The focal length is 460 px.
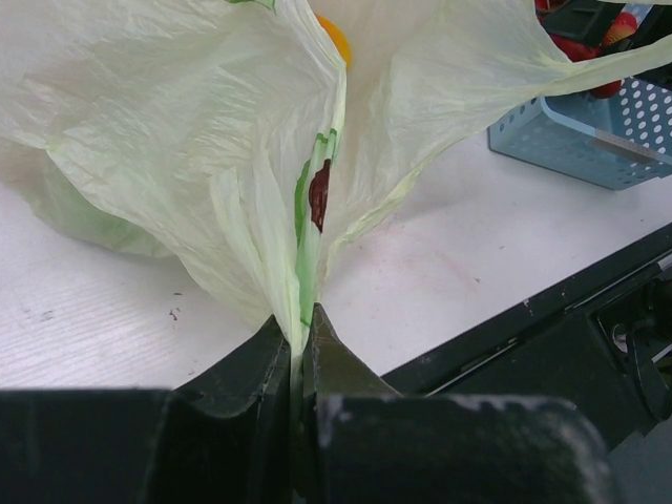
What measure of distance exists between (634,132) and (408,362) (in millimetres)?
411

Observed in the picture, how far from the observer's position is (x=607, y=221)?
541 millimetres

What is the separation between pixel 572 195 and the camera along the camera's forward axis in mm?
530

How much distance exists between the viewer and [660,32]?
1.235ft

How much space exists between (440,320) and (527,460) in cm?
40.0

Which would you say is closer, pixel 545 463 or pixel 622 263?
pixel 545 463

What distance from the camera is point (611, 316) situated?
489 millimetres

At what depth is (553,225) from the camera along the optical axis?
506 mm

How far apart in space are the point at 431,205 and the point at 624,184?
0.26 meters

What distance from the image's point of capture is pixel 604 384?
465 mm

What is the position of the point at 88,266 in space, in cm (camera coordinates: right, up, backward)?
(-17.9, -1.0, -31.9)

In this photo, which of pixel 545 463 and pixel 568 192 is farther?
pixel 568 192

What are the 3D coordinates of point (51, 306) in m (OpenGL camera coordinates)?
(-0.196, -0.037, -0.304)

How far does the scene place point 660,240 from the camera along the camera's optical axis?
0.57 meters

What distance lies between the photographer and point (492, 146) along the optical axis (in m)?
0.50

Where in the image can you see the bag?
(301, 252)

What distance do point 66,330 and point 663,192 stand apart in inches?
27.00

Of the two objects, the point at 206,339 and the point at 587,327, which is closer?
the point at 206,339
